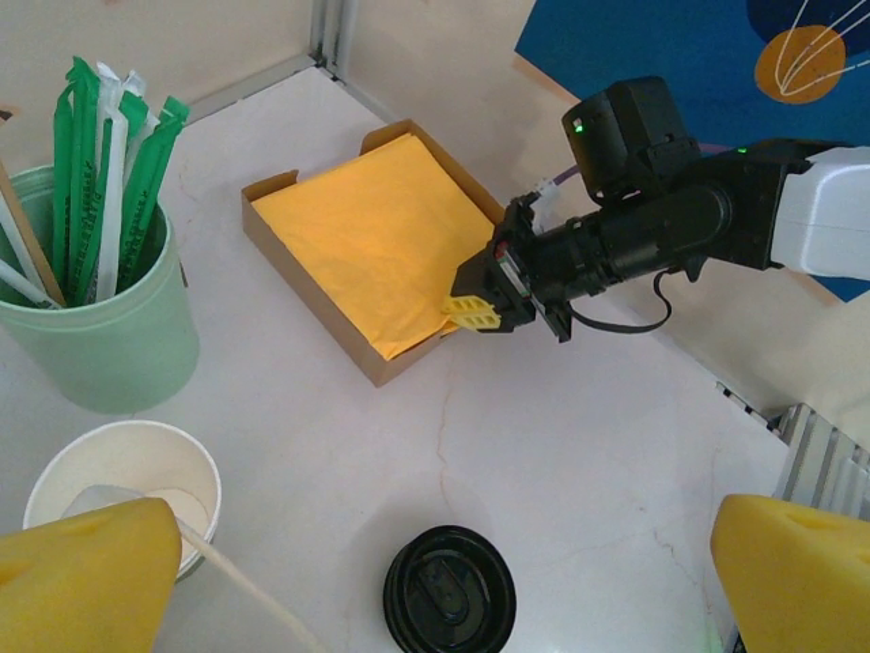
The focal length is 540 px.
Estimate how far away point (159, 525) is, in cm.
9.0
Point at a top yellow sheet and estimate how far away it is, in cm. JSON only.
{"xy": [374, 231], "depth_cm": 51.0}
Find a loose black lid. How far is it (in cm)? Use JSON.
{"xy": [449, 593], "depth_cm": 38.0}
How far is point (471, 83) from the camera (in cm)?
61.9
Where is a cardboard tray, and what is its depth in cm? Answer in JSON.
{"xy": [316, 304], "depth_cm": 47.4}
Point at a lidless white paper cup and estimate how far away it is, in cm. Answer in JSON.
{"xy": [127, 479], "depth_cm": 33.2}
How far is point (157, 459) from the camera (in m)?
0.327
